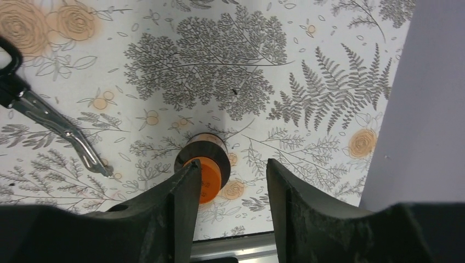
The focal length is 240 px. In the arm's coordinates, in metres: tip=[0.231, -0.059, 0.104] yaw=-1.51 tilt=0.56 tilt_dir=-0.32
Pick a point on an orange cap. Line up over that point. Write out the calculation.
Orange cap: pixel (210, 188)
Spot straight below the gripper: (211, 117)
Gap right in the image ≈ -0.014 m
Gap up in the image ≈ -0.028 m
Image right, in the arm's axes = (cos(yaw), sin(yaw)) = (cos(-1.51), sin(-1.51)) = (0.061, -0.998)
Image up, in the arm's axes = (-sin(yaw), cos(yaw)) = (0.998, 0.061)
Move = gap right · image right + gap up · image up = -0.014 · (0.061, -0.998) + (-0.028) · (0.998, 0.061) = (-0.029, 0.012) m
New position = tip + move = (0.231, -0.059) + (-0.029, 0.012) = (0.202, -0.047) m
Distance to move = √((-0.029)² + 0.012²) = 0.031 m
Lined up before the move (within 0.02 m)? 0.031 ≥ 0.02, so no
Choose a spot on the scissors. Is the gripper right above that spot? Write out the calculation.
Scissors: pixel (20, 98)
Spot straight below the gripper: (211, 117)
Gap right in the image ≈ -0.161 m
Gap up in the image ≈ 0.030 m
Image right, in the arm's axes = (cos(yaw), sin(yaw)) = (cos(-1.51), sin(-1.51)) = (0.061, -0.998)
Image up, in the arm's axes = (-sin(yaw), cos(yaw)) = (0.998, 0.061)
Move = gap right · image right + gap up · image up = -0.161 · (0.061, -0.998) + 0.030 · (0.998, 0.061) = (0.020, 0.163) m
New position = tip + move = (0.231, -0.059) + (0.020, 0.163) = (0.251, 0.104) m
Distance to move = √(0.020² + 0.163²) = 0.164 m
Lined up (within 0.02 m)? 0.164 ≥ 0.02, so no
